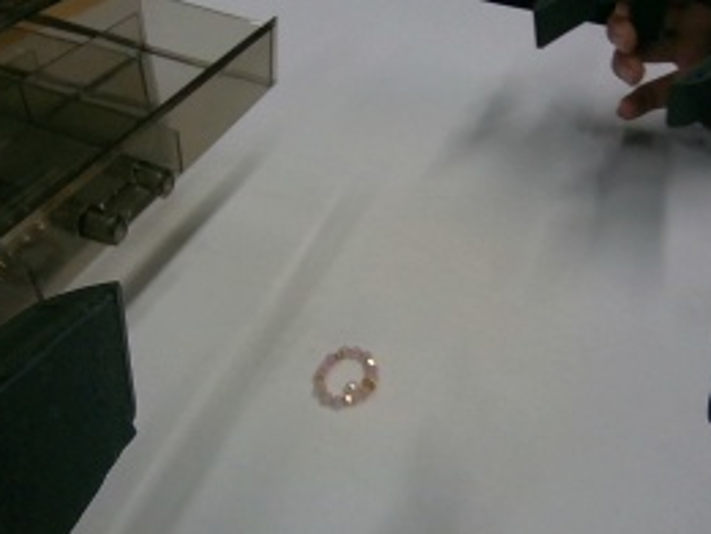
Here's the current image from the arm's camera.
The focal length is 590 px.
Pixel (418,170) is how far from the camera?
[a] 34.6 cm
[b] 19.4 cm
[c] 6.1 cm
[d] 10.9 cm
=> a
